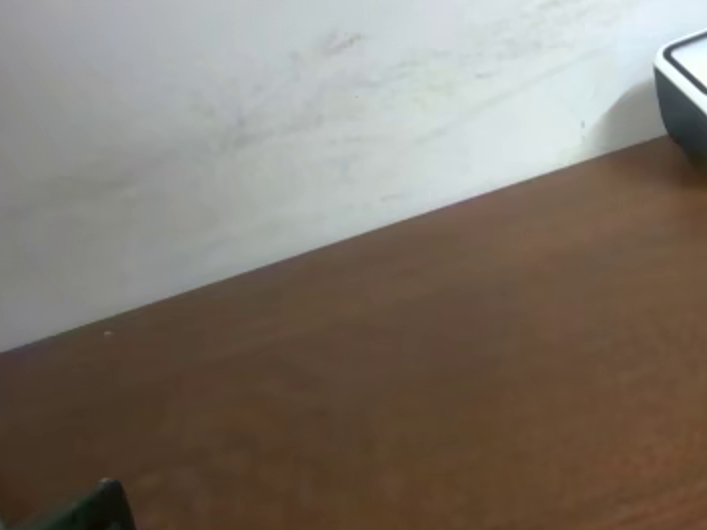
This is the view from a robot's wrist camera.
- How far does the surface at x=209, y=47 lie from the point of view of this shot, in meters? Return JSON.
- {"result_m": 0.587}
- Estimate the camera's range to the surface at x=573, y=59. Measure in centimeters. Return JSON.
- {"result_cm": 56.0}
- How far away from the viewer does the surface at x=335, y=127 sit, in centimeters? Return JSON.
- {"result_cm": 61.0}
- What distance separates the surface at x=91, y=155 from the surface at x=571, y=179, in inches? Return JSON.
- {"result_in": 17.4}
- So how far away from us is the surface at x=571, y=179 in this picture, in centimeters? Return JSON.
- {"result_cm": 57.9}
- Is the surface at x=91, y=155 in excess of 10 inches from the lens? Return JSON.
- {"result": true}
